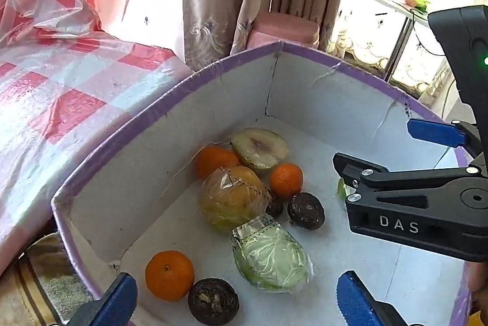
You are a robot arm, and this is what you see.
**What would you say the width of the plastic bag seen at [269, 258] is, in centimetres? No need to be exact.**
My estimate is 6 centimeters.

**Can the hand, opened 7 centimeters, get around the small orange fruit seen at [170, 269]? (yes/no)**
yes

**What's the depth to the plastic bag seen at [269, 258], in centimetres? No need to be exact.**
Roughly 22 centimeters.

